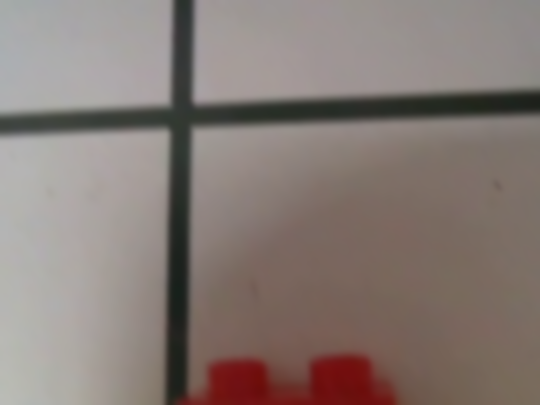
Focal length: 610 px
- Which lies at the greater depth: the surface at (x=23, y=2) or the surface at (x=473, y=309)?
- The surface at (x=23, y=2).
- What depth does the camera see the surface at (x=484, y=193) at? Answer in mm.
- 97 mm.
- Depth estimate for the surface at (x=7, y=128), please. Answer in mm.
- 114 mm.
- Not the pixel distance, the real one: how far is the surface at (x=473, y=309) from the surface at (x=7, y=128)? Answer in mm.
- 88 mm.
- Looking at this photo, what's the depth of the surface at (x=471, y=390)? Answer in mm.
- 93 mm.
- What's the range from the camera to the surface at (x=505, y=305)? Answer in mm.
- 94 mm.
